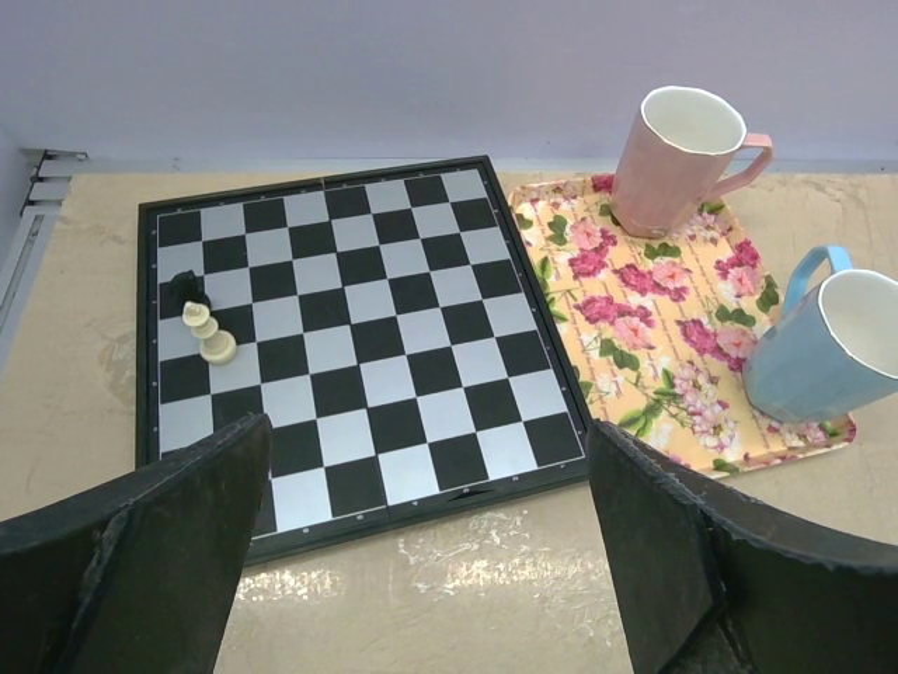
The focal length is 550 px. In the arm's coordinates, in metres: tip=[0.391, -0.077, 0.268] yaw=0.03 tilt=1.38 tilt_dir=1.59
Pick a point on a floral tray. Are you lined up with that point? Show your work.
Floral tray: at (662, 319)
Going straight down, the gripper lands at: (425, 570)
Error right in the picture ~ 0.198 m
Error up in the picture ~ 0.199 m
Picture right, in the arm's axes = (cos(yaw), sin(yaw)) = (cos(0.03), sin(0.03)) = (1.000, 0.030)
Picture up, in the arm's axes = (-sin(yaw), cos(yaw)) = (-0.030, 1.000)
Move = error right * picture right + error up * picture up = 0.198 * (1.000, 0.030) + 0.199 * (-0.030, 1.000) = (0.192, 0.205) m
New position = tip + move = (0.391, -0.077) + (0.192, 0.205) = (0.583, 0.128) m
Distance to move = sqrt(0.192**2 + 0.205**2) = 0.281 m
Lined up (within 0.02 m)? 0.281 >= 0.02, so no
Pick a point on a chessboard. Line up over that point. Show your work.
Chessboard: at (379, 301)
Going straight down, the gripper lands at: (425, 570)
Error right in the picture ~ -0.041 m
Error up in the picture ~ 0.197 m
Picture right, in the arm's axes = (cos(yaw), sin(yaw)) = (cos(0.03), sin(0.03)) = (1.000, 0.030)
Picture up, in the arm's axes = (-sin(yaw), cos(yaw)) = (-0.030, 1.000)
Move = error right * picture right + error up * picture up = -0.041 * (1.000, 0.030) + 0.197 * (-0.030, 1.000) = (-0.047, 0.196) m
New position = tip + move = (0.391, -0.077) + (-0.047, 0.196) = (0.344, 0.119) m
Distance to move = sqrt((-0.047)**2 + 0.196**2) = 0.202 m
Lined up before moving (within 0.02 m)? 0.202 >= 0.02, so no
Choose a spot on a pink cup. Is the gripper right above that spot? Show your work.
Pink cup: at (688, 134)
Going straight down, the gripper lands at: (425, 570)
Error right in the picture ~ 0.214 m
Error up in the picture ~ 0.330 m
Picture right, in the arm's axes = (cos(yaw), sin(yaw)) = (cos(0.03), sin(0.03)) = (1.000, 0.030)
Picture up, in the arm's axes = (-sin(yaw), cos(yaw)) = (-0.030, 1.000)
Move = error right * picture right + error up * picture up = 0.214 * (1.000, 0.030) + 0.330 * (-0.030, 1.000) = (0.204, 0.336) m
New position = tip + move = (0.391, -0.077) + (0.204, 0.336) = (0.595, 0.259) m
Distance to move = sqrt(0.204**2 + 0.336**2) = 0.393 m
Lined up (within 0.02 m)? 0.393 >= 0.02, so no
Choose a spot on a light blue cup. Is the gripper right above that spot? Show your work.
Light blue cup: at (828, 361)
Going straight down, the gripper lands at: (425, 570)
Error right in the picture ~ 0.255 m
Error up in the picture ~ 0.110 m
Picture right, in the arm's axes = (cos(yaw), sin(yaw)) = (cos(0.03), sin(0.03)) = (1.000, 0.030)
Picture up, in the arm's axes = (-sin(yaw), cos(yaw)) = (-0.030, 1.000)
Move = error right * picture right + error up * picture up = 0.255 * (1.000, 0.030) + 0.110 * (-0.030, 1.000) = (0.252, 0.118) m
New position = tip + move = (0.391, -0.077) + (0.252, 0.118) = (0.643, 0.041) m
Distance to move = sqrt(0.252**2 + 0.118**2) = 0.278 m
Lined up (within 0.02 m)? 0.278 >= 0.02, so no
